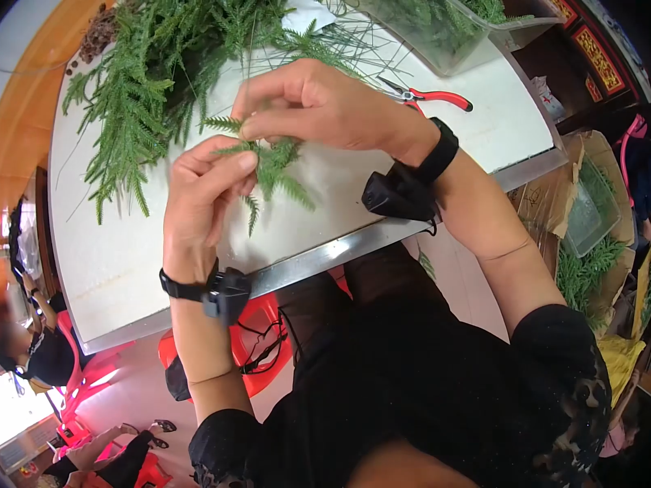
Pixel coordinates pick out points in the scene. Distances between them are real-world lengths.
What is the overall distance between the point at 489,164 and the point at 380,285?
12.31 inches

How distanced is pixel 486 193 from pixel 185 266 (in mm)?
286

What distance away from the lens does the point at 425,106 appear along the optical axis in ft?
0.847

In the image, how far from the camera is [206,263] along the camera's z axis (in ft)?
0.721

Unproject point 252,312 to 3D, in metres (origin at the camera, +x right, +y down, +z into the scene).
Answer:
(-0.249, 0.239, 0.814)

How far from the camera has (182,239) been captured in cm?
18.4

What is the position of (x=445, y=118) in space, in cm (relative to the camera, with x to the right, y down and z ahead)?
(15.5, -15.8, 25.9)

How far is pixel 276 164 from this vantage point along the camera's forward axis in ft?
0.583

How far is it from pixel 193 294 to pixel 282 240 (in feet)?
0.380

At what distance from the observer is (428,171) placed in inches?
7.19

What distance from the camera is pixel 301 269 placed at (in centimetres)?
28.3

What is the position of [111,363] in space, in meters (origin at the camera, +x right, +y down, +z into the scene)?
(-1.559, 0.878, 1.159)

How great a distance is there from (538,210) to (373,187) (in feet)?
2.515

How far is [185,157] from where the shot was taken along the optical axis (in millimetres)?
179

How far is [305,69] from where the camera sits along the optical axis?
133 millimetres

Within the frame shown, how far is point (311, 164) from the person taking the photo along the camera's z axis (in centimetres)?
27.4
